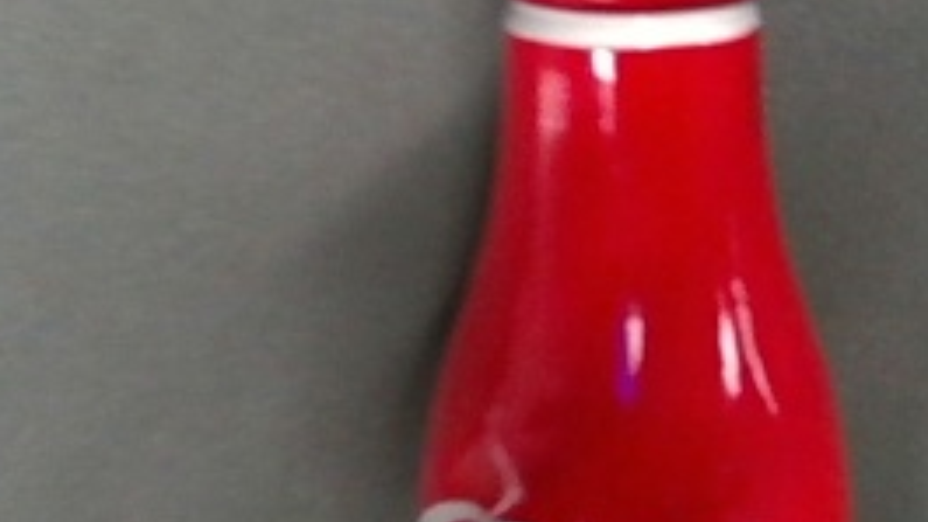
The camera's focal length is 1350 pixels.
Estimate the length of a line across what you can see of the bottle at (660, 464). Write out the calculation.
Actual span: about 4.7 cm
Edge pixels: (425, 464), (842, 464)
Span in pixels = 842 - 425 = 417 px
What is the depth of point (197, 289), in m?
0.17
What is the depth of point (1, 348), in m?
0.17
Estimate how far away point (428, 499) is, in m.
0.15
